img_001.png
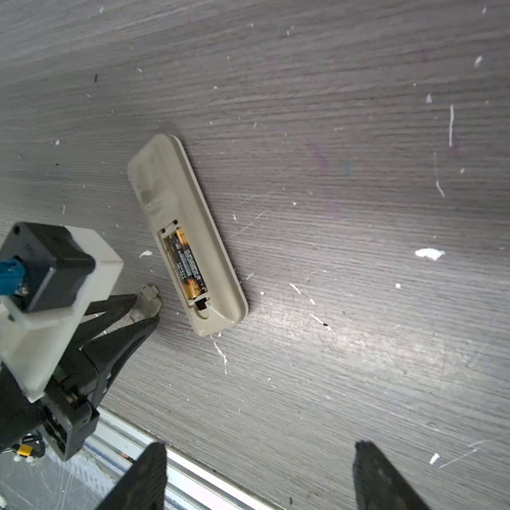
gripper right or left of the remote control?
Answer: right
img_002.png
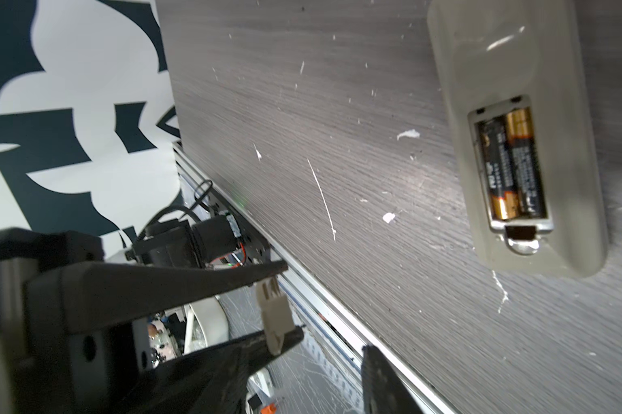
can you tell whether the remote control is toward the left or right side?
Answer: right
